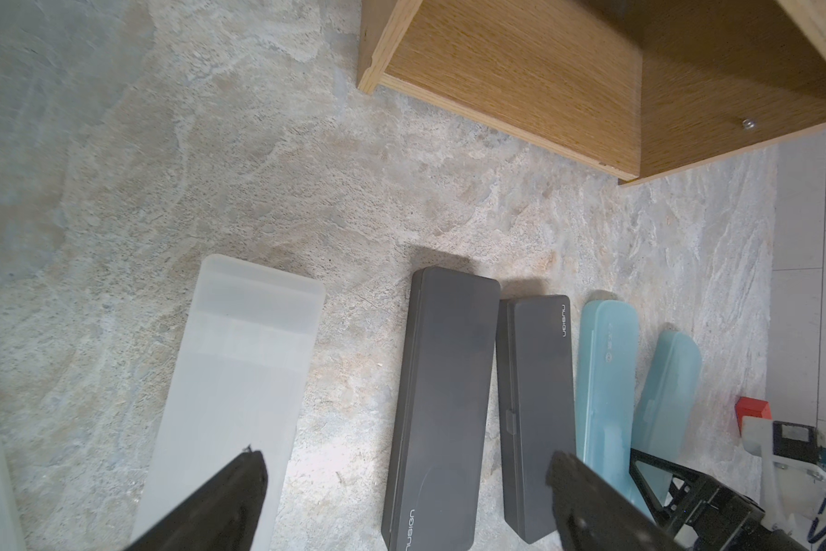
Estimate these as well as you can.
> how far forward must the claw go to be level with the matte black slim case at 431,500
67 millimetres
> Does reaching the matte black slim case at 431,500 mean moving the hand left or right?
right
